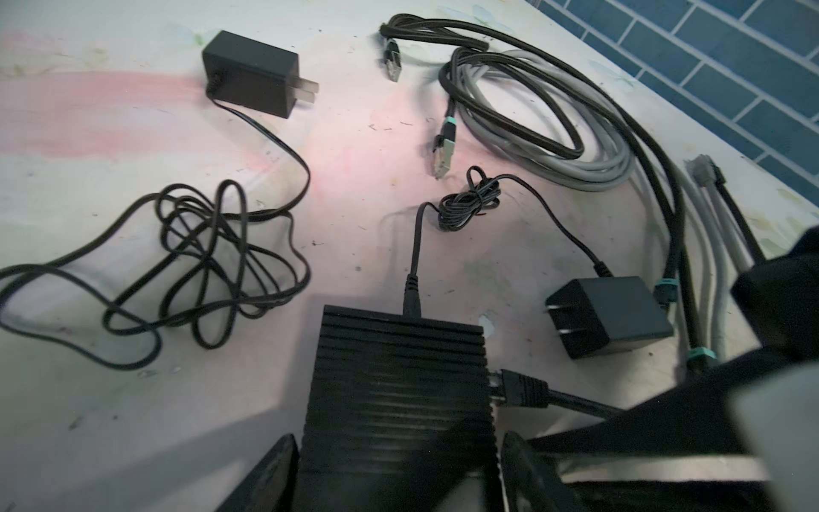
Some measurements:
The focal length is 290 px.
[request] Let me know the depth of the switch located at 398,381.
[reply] 10.1 centimetres
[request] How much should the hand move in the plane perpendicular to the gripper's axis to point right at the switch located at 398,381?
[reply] 0.1 centimetres to the right; 1.3 centimetres up
